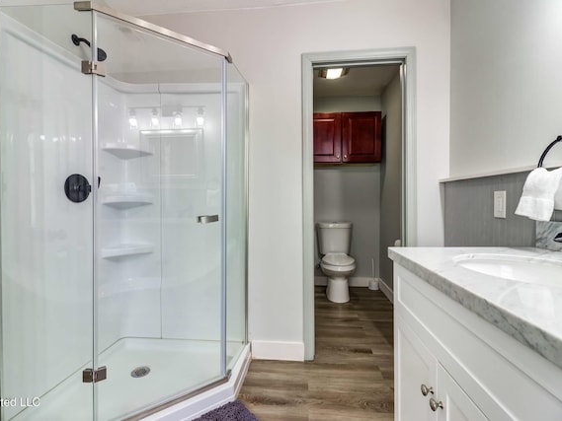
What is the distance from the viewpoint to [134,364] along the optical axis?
5.14 feet

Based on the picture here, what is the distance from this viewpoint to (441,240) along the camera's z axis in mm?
1734

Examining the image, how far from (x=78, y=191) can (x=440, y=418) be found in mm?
1745

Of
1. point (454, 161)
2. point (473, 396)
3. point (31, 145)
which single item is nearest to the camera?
point (473, 396)

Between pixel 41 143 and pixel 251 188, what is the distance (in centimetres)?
111

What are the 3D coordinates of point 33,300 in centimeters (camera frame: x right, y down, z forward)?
(-118, 43, 124)

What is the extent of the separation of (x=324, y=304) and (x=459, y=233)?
60.0 inches

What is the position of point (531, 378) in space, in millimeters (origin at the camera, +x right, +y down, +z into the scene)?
(361, 243, 407)

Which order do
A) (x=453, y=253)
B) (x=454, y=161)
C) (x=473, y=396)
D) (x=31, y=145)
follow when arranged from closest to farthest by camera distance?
(x=473, y=396)
(x=453, y=253)
(x=31, y=145)
(x=454, y=161)

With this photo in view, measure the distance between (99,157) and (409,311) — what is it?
162cm

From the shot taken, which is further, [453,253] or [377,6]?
[377,6]

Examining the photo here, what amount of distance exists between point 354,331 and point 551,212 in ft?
5.26

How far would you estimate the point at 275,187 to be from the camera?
1.79 meters

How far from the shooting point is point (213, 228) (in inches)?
66.6

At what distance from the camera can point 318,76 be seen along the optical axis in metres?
2.66

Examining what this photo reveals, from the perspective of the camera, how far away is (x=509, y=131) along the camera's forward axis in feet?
3.96

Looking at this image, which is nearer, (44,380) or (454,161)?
(44,380)

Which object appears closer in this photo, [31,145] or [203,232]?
[31,145]

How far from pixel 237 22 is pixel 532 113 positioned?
5.55 ft

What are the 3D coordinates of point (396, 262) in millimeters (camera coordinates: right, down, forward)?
(412, 188, 990)

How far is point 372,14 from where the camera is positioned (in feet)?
5.64

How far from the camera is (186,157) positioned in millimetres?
1759

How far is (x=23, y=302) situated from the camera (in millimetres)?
1191
